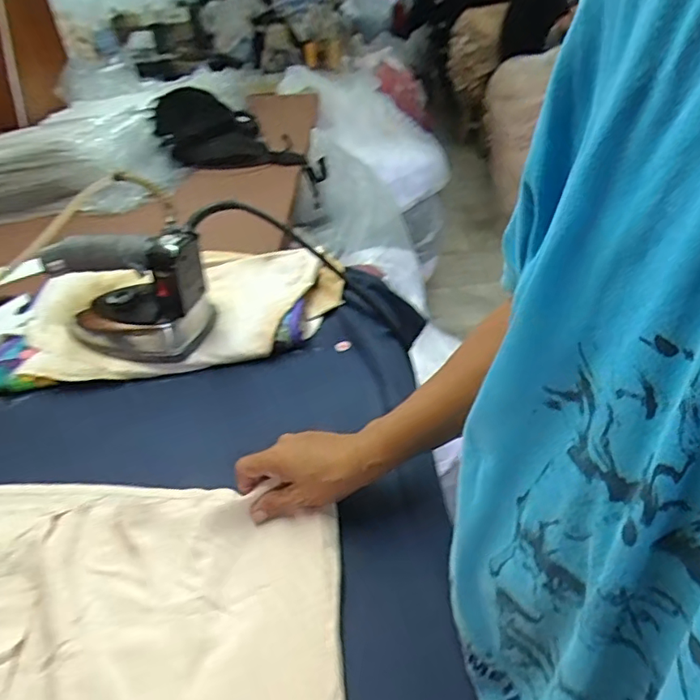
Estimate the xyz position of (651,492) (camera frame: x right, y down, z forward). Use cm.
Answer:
(9.3, 4.4, 16.8)

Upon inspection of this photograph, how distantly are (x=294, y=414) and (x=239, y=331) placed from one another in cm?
12.1

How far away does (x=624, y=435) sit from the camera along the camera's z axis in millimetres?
182

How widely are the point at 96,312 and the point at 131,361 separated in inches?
3.14

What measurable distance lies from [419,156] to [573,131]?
1.645m

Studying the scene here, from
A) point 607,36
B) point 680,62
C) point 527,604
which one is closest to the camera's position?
point 680,62

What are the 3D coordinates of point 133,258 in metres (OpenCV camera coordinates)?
(-0.241, -0.102, 0.614)

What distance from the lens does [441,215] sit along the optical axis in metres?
1.984

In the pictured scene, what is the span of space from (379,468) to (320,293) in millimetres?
330

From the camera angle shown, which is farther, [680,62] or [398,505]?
[398,505]

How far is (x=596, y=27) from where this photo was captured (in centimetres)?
19.6

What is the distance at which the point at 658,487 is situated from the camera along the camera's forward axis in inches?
6.58

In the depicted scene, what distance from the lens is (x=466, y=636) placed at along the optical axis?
11.56 inches

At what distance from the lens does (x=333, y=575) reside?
425 mm

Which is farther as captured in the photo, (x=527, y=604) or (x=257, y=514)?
(x=257, y=514)

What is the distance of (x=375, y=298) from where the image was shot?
2.395ft

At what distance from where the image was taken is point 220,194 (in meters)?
1.146

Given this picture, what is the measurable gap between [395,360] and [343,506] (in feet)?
0.826

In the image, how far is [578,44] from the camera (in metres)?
0.204

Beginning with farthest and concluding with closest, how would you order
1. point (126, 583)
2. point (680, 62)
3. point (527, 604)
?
1. point (126, 583)
2. point (527, 604)
3. point (680, 62)

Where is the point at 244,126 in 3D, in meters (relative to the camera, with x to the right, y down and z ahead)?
(-0.253, -0.534, 1.311)

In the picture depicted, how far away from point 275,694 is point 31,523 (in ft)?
0.923

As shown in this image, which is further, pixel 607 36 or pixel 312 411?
pixel 312 411
